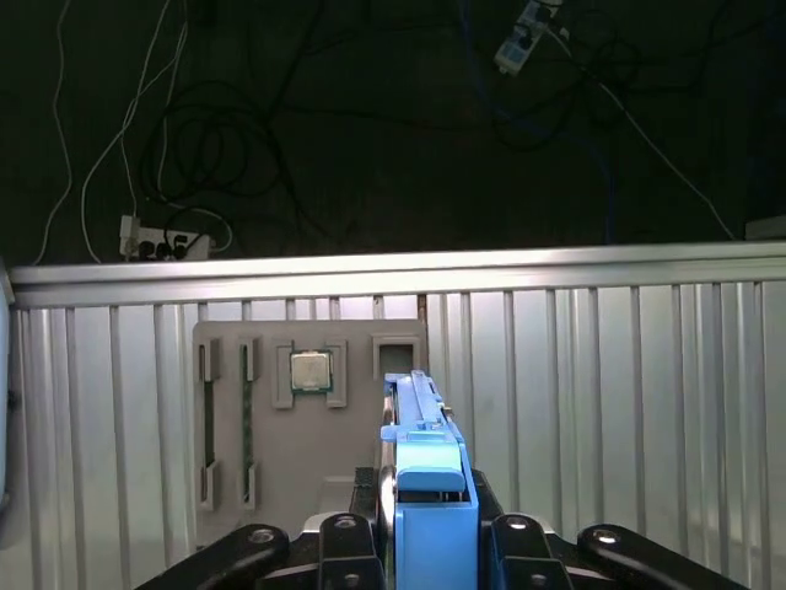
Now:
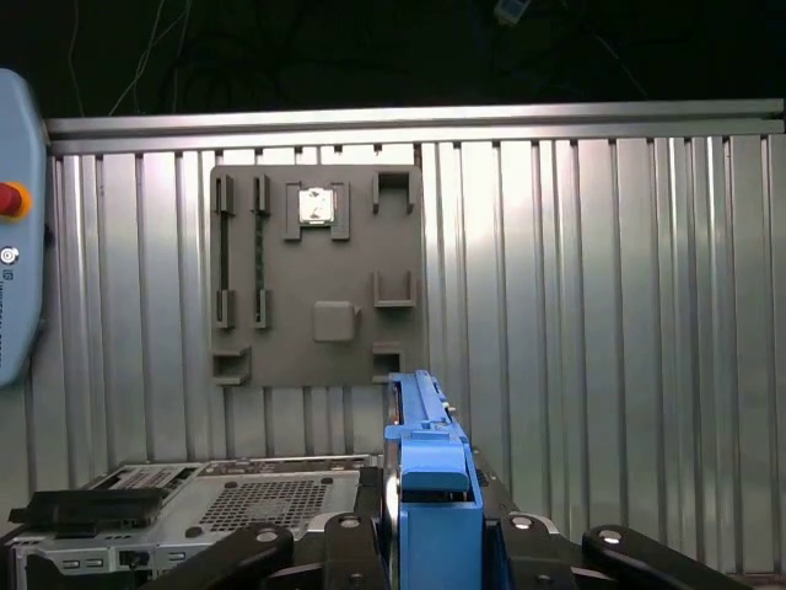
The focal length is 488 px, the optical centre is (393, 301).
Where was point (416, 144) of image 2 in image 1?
[421, 294]
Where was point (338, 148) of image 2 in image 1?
[334, 299]
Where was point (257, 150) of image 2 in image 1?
[244, 302]
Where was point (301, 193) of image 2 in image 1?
[294, 357]
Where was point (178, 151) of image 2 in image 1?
[157, 304]
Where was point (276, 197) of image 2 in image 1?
[266, 361]
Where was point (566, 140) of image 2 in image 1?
[585, 289]
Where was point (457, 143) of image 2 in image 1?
[465, 293]
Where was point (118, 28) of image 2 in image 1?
[105, 75]
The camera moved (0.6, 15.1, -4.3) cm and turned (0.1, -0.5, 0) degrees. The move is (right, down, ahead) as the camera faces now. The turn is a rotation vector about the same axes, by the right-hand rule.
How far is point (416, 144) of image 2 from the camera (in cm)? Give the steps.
In image 1: (421, 294)
Lens distortion: small
Corrected for the turn = (421, 294) rotated by (-0.1, 0.5, 0) degrees = (425, 295)
Parallax in y = 295 − 144 = 151 px
Pixels from centre = 295 − 301 = -6 px
Depth = (focal length × move down − pixels from centre × move ahead) ÷ parallax = (488 × 15.1 − (-6) × (-4.3)) ÷ 151 = (7368.8 − 25.8) ÷ 151 = 7343 ÷ 151 = 48.6 cm
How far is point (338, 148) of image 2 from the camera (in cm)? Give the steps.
In image 1: (334, 299)
Lens distortion: small
Corrected for the turn = (334, 299) rotated by (-0.1, 0.5, 0) degrees = (338, 300)
Parallax in y = 300 − 148 = 152 px
Pixels from centre = 300 − 301 = -1 px
Depth = (focal length × move down − pixels from centre × move ahead) ÷ parallax = (488 × 15.1 − (-1) × (-4.3)) ÷ 152 = (7368.8 − 4.3) ÷ 152 = 7364.5 ÷ 152 = 48.5 cm
